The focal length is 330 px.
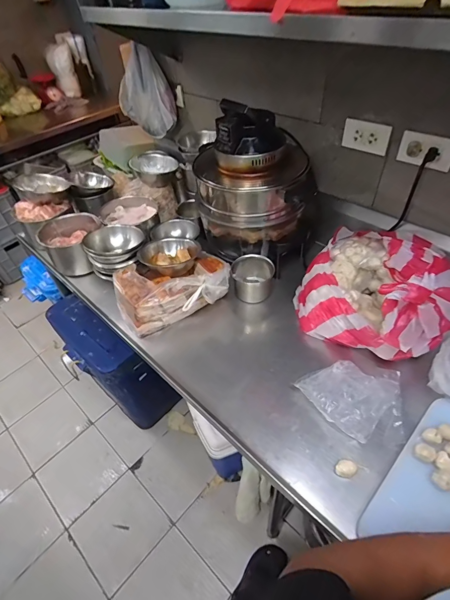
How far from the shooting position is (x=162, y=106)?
3.998ft

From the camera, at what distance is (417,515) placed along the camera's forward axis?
55.3cm

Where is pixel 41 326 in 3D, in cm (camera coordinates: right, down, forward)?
(-111.5, 16.3, 200.3)

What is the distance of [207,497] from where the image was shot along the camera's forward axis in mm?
1353

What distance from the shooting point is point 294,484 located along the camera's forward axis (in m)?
0.620

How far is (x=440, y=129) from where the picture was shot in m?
0.712

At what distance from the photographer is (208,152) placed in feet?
3.042

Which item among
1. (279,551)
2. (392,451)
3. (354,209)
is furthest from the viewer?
(279,551)

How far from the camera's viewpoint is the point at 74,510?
1356 mm

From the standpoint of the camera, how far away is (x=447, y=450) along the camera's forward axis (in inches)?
23.28

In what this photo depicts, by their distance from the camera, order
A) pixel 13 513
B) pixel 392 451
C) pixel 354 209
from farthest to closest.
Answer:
pixel 13 513 > pixel 354 209 > pixel 392 451

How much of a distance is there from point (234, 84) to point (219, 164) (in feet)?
1.096

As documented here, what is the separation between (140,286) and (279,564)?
1.097 m

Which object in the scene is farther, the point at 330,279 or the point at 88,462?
the point at 88,462

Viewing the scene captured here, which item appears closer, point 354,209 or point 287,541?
point 354,209

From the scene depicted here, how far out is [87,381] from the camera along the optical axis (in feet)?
5.727

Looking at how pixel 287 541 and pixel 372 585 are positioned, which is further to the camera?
pixel 287 541

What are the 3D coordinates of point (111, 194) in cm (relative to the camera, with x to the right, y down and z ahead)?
(-42.8, -40.2, 125.2)

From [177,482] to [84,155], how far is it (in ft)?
7.289

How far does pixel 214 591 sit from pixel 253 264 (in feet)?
3.797

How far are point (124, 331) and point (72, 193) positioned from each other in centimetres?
62.0

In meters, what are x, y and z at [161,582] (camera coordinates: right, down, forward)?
(-0.228, 1.019, 1.193)

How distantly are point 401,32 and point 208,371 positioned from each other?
72.8 centimetres
